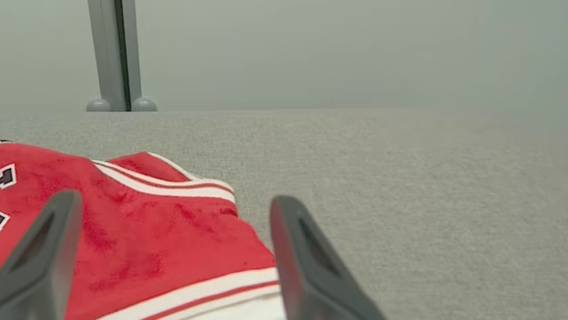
Estimate the distance between the camera and pixel (502, 182). Give it in mm.

Pixel (502, 182) sits about 364 mm away.

Taking pixel (332, 269) as the reference, how far behind it is pixel (487, 307) in depth? Give it in mm.

Something like 168 mm.

depth from camera for pixel (166, 209)
Give it in mm.

Roughly 265 mm from the viewpoint.

I need to know: is pixel (312, 173) over 200 mm from the camera? (Y/N)

Y

Pixel (393, 22) — depth? Give it in mm.

Somewhere near 694 mm.

